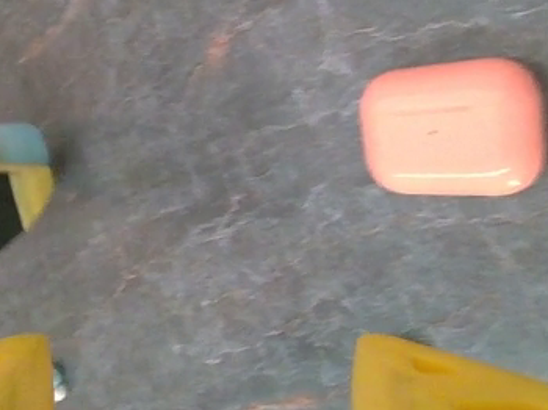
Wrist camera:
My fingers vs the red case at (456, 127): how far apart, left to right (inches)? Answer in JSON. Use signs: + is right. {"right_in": 3.3}
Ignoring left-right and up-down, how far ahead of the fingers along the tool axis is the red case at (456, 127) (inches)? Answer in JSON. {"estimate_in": 4.4}
